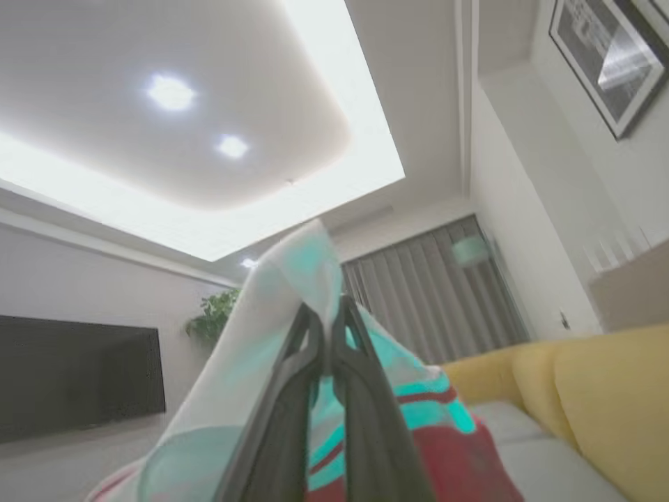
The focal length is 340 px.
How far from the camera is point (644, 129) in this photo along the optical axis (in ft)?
4.166

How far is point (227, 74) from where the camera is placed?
191.2cm

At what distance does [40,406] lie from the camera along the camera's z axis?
186.0 centimetres

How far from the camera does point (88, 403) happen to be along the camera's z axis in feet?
6.975

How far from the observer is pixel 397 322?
370.6 centimetres

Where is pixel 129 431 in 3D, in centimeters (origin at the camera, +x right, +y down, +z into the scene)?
(-152.5, 134.5, 238.8)

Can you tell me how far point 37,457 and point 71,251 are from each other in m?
1.426

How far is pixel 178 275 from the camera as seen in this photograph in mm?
3514

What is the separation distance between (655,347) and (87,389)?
9.291 feet

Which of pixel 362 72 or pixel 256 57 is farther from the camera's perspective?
pixel 362 72

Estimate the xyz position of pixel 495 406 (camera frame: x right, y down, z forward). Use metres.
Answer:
(1.117, 1.083, 2.320)

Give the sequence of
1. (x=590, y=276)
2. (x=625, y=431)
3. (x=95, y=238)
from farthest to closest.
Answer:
(x=95, y=238) > (x=590, y=276) > (x=625, y=431)

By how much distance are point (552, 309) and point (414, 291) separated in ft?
5.466

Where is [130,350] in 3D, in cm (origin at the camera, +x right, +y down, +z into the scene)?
(-159.9, 77.7, 258.0)

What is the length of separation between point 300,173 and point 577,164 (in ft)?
6.275

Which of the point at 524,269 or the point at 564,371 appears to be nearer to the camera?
the point at 564,371

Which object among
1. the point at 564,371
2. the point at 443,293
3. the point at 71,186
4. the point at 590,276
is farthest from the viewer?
the point at 443,293

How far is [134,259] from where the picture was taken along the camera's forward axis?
3026mm

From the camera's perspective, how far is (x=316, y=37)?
5.980ft

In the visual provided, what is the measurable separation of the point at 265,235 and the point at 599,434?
2980 mm

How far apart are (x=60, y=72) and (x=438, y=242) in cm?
337.8

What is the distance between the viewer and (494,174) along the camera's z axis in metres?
2.441
